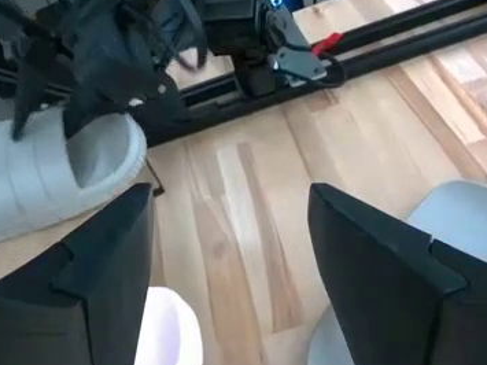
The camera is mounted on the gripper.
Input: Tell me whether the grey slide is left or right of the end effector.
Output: right
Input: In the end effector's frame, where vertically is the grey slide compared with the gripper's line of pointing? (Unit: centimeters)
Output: 16.4 down
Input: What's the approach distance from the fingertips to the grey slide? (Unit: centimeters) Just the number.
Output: 25.4
